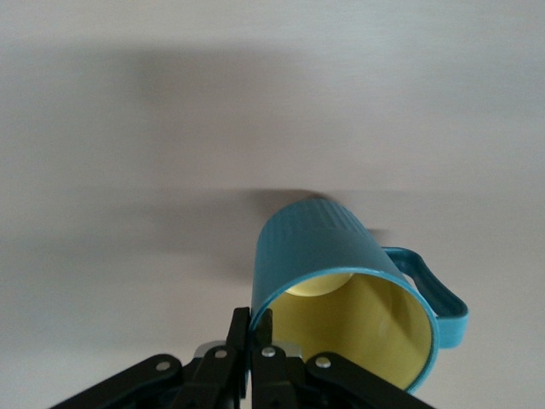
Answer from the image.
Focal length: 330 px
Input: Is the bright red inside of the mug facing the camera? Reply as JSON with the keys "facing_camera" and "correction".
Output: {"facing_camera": true, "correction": "The inside of the mug is yellow, not bright red."}
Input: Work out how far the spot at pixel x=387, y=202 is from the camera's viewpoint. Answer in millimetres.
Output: 231
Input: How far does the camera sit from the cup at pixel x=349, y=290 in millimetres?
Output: 227
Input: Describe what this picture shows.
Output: A blue-teal mug with a yellow inside and a handle on the right is on a plain pale surface, with black gripper fingers at its rim.
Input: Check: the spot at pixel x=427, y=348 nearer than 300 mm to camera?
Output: Yes.
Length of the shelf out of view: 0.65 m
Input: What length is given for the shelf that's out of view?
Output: 0.65 m
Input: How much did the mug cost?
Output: The photo can't show what the mug cost.
